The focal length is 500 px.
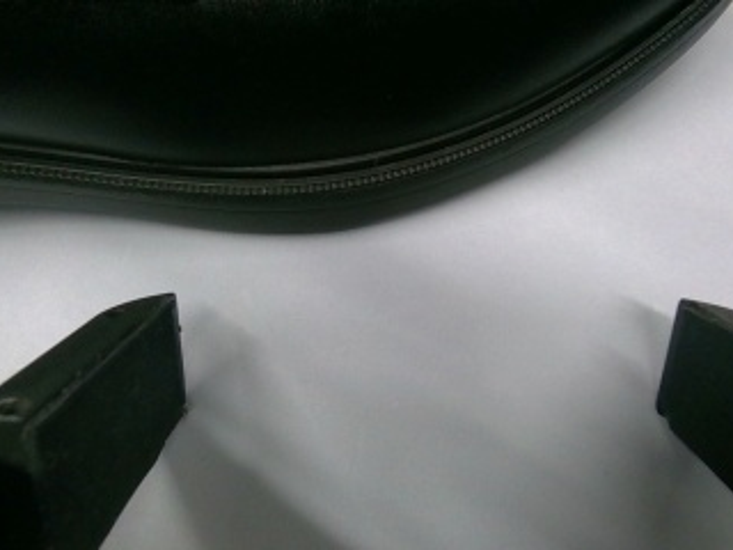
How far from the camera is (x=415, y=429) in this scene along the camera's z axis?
0.399 feet

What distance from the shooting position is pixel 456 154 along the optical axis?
0.12 meters

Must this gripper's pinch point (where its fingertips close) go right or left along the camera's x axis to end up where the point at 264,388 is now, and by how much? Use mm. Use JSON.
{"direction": "left", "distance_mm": 35}

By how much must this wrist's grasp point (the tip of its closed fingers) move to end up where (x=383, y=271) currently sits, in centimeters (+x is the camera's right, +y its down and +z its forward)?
(-0.5, -0.7, 2.3)

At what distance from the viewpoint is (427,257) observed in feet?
0.45

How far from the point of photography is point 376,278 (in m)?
0.13

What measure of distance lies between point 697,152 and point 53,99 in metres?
0.17

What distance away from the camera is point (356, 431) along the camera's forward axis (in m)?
0.12

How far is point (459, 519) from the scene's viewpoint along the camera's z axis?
11.5cm

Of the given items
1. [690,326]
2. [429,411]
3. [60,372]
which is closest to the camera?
[60,372]

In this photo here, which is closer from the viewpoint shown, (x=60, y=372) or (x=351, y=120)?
(x=60, y=372)

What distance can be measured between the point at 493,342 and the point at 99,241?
11.2 centimetres

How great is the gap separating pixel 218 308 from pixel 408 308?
0.05m

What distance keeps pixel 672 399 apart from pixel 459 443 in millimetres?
48

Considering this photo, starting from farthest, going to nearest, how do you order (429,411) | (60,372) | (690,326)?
(429,411) > (690,326) > (60,372)

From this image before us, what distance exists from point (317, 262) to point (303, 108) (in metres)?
0.04

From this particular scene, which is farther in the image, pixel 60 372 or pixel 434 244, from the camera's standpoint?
pixel 434 244

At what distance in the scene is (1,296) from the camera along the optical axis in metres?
0.13

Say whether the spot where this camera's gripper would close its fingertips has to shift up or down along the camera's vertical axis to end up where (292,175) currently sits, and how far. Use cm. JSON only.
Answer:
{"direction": "up", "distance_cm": 3.1}

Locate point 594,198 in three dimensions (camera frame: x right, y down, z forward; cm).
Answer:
(6.5, -2.2, 14.1)

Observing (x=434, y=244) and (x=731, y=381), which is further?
(x=434, y=244)

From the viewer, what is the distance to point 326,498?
0.384 ft

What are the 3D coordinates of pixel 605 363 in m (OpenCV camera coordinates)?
(0.061, 0.022, 0.126)

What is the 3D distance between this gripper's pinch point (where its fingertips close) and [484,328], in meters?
0.03

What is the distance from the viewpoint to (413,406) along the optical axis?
0.405 ft

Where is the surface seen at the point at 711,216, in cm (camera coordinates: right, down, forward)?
(9.7, -1.6, 13.9)
